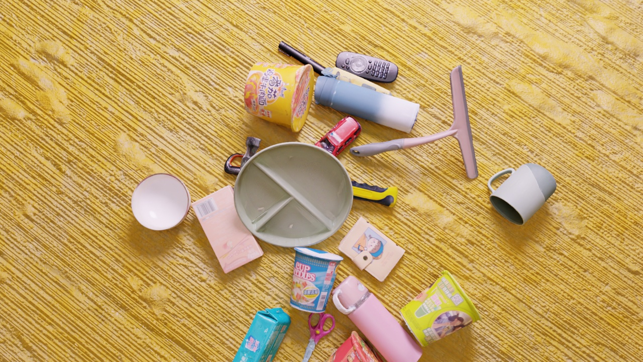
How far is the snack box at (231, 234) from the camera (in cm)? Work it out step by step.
Edges: (210, 194), (244, 264)
True span across the view: about 15.7 cm
Apparent span = sqrt((244 - 210)^2 + (264 - 194)^2) = 78 px
Focal length: about 460 px
Depth = focal length * true span / apparent span = 460 * 15.7 / 78 = 92.6 cm
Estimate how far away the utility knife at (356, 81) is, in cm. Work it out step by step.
Edges: (321, 70), (390, 91)
True span across the view: about 15.3 cm
Apparent span = sqrt((390 - 321)^2 + (91 - 70)^2) = 72 px
Depth = focal length * true span / apparent span = 460 * 15.3 / 72 = 97.8 cm
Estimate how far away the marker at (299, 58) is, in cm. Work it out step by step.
Edges: (278, 44), (322, 70)
True span across the view: about 11.0 cm
Apparent span = sqrt((322 - 278)^2 + (70 - 44)^2) = 51 px
Depth = focal length * true span / apparent span = 460 * 11.0 / 51 = 99.2 cm
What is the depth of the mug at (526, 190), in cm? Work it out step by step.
Edges: (498, 213), (544, 167)
True span across the view: about 13.0 cm
Apparent span = sqrt((544 - 498)^2 + (213 - 167)^2) = 65 px
Depth = focal length * true span / apparent span = 460 * 13.0 / 65 = 92.0 cm
